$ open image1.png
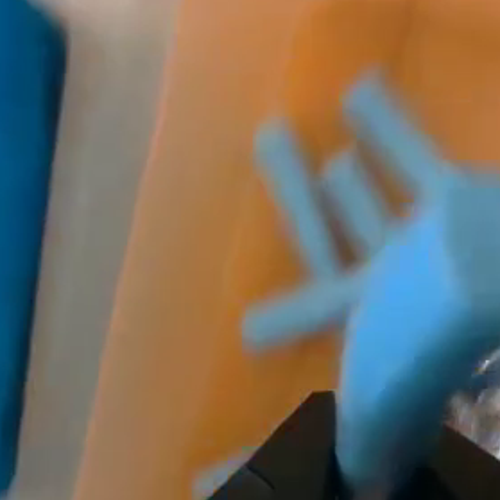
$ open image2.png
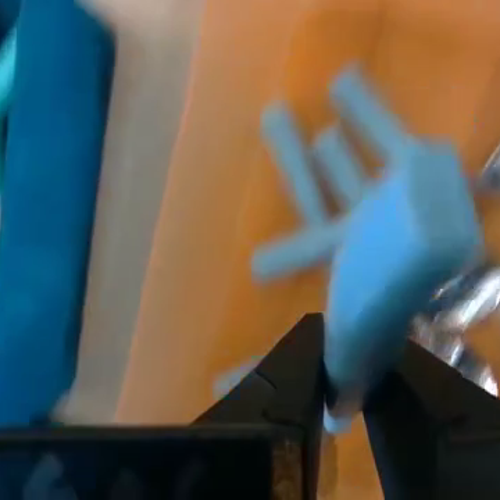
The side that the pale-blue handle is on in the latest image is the right.
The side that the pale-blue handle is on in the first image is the right.
